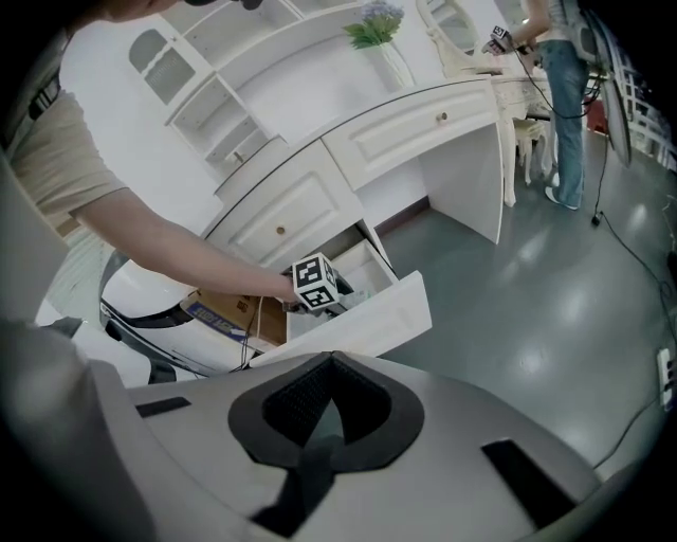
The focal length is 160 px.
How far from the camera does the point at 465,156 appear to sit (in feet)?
1.627

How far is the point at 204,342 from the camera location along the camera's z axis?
21.71 inches

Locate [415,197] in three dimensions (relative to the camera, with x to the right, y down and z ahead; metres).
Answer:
(0.548, -0.507, 0.987)

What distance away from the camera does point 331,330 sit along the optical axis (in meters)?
0.251

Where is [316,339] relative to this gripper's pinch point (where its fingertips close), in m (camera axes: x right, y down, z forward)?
(-0.026, 0.064, 0.151)

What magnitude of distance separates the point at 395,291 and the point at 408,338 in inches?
7.17

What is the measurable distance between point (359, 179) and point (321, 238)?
0.571 ft

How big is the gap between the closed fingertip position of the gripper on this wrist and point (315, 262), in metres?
0.202

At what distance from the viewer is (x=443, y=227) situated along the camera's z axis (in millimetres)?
861

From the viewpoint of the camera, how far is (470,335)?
475 millimetres

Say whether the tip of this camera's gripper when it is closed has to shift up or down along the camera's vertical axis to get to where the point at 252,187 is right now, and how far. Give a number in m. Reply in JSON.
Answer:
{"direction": "up", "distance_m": 0.235}

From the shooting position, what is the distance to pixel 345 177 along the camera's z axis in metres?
0.332

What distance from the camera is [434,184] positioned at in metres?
0.846

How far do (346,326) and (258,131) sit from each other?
959 millimetres

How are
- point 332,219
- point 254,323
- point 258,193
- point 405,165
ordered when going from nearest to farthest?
point 258,193
point 332,219
point 254,323
point 405,165

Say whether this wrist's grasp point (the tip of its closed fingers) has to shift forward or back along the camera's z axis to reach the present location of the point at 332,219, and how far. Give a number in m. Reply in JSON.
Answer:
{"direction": "forward", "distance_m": 0.282}

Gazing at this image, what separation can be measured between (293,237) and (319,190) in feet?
0.444

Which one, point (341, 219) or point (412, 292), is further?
point (341, 219)

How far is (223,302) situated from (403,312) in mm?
522

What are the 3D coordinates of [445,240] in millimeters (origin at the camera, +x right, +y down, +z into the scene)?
(625, -170, 799)

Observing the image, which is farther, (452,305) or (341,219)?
(452,305)

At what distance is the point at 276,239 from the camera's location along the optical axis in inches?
15.42

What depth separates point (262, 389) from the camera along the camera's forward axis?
6.0cm

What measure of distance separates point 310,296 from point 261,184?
0.263 metres

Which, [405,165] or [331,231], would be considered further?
[405,165]

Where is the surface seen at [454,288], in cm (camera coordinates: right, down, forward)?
(53.7, 8.1, 62.8)

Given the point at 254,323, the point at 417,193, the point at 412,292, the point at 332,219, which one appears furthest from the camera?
the point at 417,193
